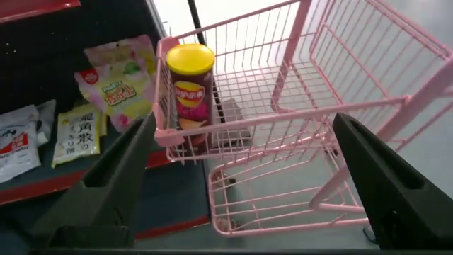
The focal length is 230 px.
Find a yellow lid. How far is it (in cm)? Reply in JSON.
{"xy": [191, 57], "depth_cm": 31.9}
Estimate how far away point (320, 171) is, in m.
1.058
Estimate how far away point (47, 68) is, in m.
0.681
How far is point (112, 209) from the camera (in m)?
0.073
